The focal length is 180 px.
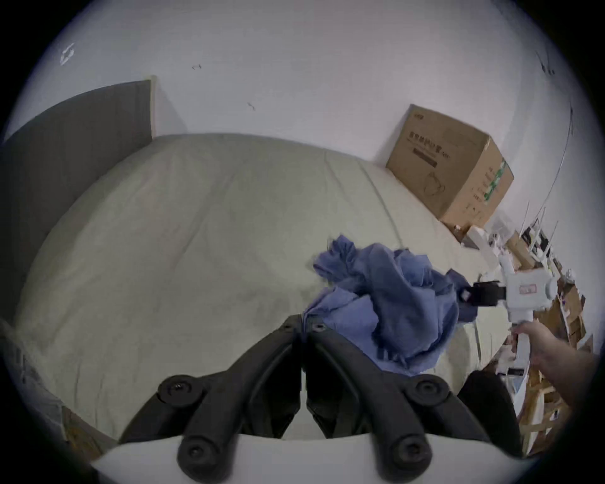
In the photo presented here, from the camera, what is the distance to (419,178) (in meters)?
0.81

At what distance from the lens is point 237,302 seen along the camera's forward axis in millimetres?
231

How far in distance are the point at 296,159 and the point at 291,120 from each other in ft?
1.23

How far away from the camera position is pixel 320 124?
0.87 m

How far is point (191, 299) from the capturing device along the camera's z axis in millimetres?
213

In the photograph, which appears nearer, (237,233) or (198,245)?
(198,245)

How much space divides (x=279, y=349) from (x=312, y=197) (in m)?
0.45

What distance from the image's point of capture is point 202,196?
1.225 ft

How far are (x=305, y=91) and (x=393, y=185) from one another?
675mm

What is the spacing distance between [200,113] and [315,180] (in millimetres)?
781

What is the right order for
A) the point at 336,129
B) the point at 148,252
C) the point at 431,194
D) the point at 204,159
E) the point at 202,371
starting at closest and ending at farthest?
the point at 202,371 → the point at 148,252 → the point at 204,159 → the point at 431,194 → the point at 336,129

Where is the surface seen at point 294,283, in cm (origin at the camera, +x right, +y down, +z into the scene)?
(-1.3, 6.5, 27.8)

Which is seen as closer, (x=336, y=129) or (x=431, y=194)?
(x=431, y=194)

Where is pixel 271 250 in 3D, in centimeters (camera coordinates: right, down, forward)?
(-5.6, 1.3, 31.4)

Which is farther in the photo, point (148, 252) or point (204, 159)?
point (204, 159)

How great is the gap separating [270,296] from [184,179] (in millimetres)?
410

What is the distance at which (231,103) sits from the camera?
703 mm

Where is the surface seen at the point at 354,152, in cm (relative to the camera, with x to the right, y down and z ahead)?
(33.2, -57.6, 101.8)

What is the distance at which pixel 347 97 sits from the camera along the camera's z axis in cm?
76.1

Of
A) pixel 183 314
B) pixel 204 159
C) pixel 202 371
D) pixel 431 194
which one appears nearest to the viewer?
pixel 202 371

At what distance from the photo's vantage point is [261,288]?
0.844ft

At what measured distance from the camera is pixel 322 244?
35.6 cm

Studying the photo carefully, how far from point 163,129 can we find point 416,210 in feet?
4.54
